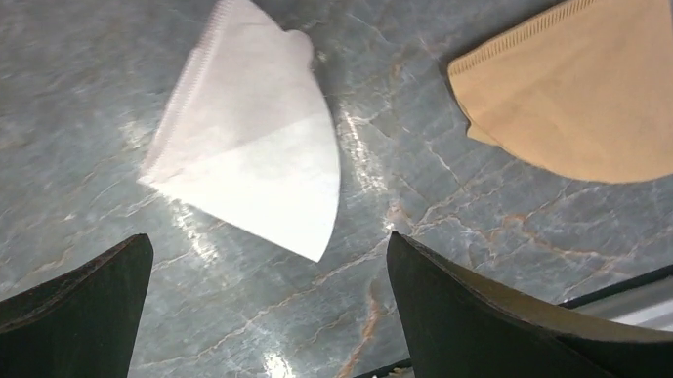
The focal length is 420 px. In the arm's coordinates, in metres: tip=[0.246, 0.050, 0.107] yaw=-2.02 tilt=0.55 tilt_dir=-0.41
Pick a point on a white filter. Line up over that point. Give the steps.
White filter: at (254, 171)
Spot straight below the gripper: (273, 172)
Error right in the picture ≈ -0.011 m
Error up in the picture ≈ 0.001 m
Picture right, in the arm's axes = (cos(yaw), sin(yaw)) = (cos(-2.02), sin(-2.02)) = (-0.434, -0.901)
Picture up, in the arm's axes = (-sin(yaw), cos(yaw)) = (0.901, -0.434)
Move = error right × picture right + error up × picture up = -0.011 × (-0.434, -0.901) + 0.001 × (0.901, -0.434) = (0.006, 0.009) m
New position = tip + move = (0.246, 0.050) + (0.006, 0.009) = (0.252, 0.059) m
Length of the move = √(0.006² + 0.009²) = 0.011 m
Lined up to begin with (within 0.02 m)? 0.011 < 0.02, so yes
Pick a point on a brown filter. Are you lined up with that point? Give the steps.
Brown filter: at (586, 97)
Spot straight below the gripper: (273, 172)
Error right in the picture ≈ 0.167 m
Error up in the picture ≈ 0.042 m
Picture right, in the arm's axes = (cos(yaw), sin(yaw)) = (cos(-2.02), sin(-2.02)) = (-0.434, -0.901)
Picture up, in the arm's axes = (-sin(yaw), cos(yaw)) = (0.901, -0.434)
Move = error right × picture right + error up × picture up = 0.167 × (-0.434, -0.901) + 0.042 × (0.901, -0.434) = (-0.035, -0.169) m
New position = tip + move = (0.246, 0.050) + (-0.035, -0.169) = (0.211, -0.119) m
Length of the move = √((-0.035)² + (-0.169)²) = 0.173 m
Lined up (within 0.02 m)? 0.173 ≥ 0.02, so no
